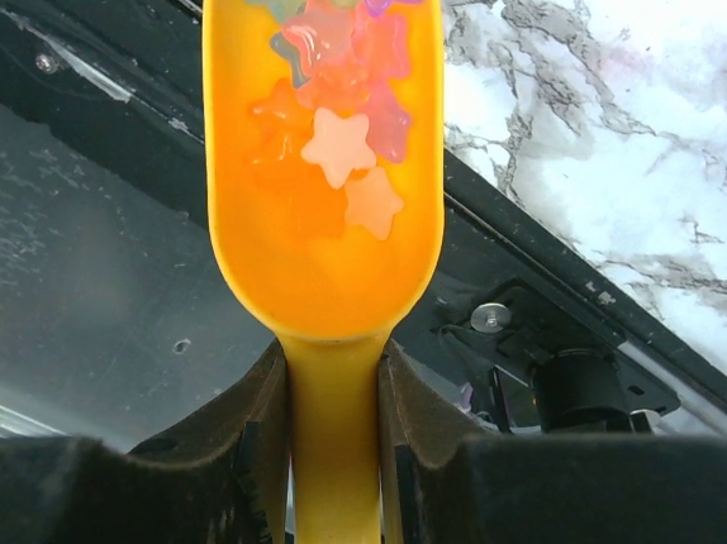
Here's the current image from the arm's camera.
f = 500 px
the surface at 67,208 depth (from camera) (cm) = 36.0
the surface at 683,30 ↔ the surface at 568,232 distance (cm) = 12.6
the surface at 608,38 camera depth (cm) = 25.5
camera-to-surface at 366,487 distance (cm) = 13.0
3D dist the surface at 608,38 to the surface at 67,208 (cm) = 36.5
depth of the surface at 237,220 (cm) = 13.1
